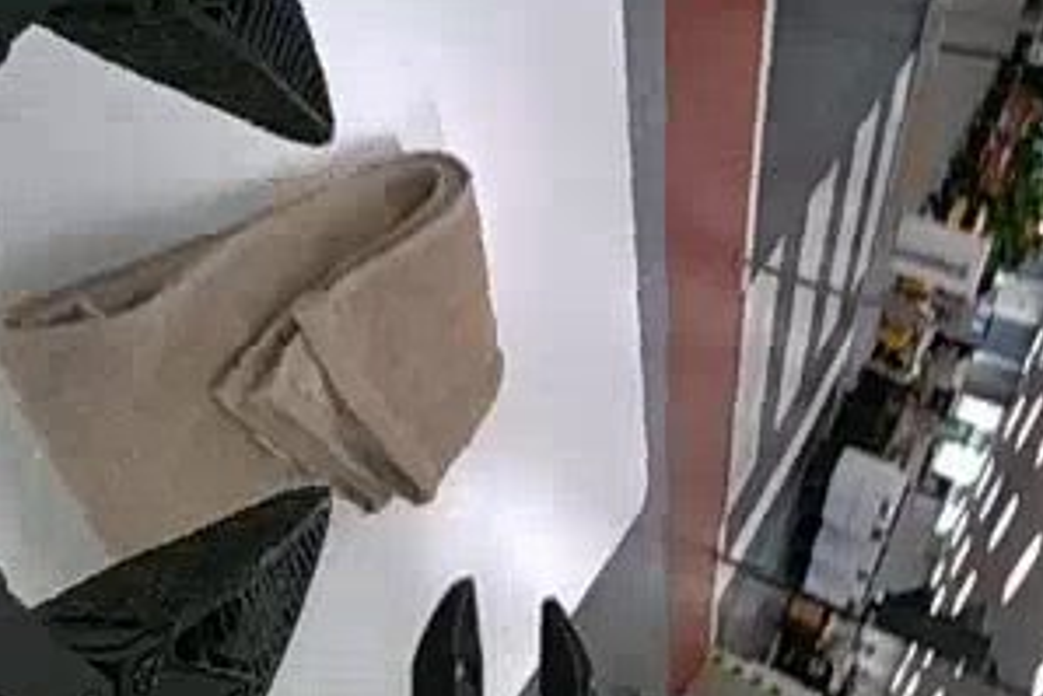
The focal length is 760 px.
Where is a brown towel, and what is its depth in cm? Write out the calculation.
Position in the image: (274, 361)
Opposite edges: (56, 466), (489, 295)
Size in pixels = √((489 − 56)² + (466 − 295)²) = 466 px
Physical size ≈ 23.0 cm
Distance from the camera = focal length × physical size ÷ size in pixels = 760 × 23.0 ÷ 466 = 37.5 cm
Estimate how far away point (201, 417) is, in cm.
35.5
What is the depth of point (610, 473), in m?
0.891
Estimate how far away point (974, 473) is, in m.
10.072
